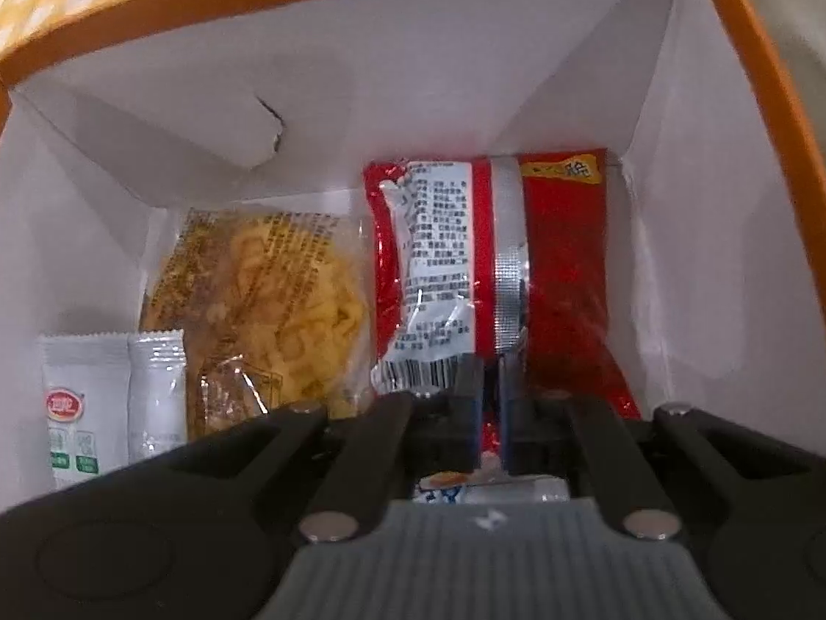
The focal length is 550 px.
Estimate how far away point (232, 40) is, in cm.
13.5
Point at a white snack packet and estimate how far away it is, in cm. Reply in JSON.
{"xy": [155, 353], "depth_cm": 13.9}
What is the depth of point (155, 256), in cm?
20.6
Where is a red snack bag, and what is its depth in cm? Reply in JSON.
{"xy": [490, 254], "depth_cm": 17.0}
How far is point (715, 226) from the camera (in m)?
0.139
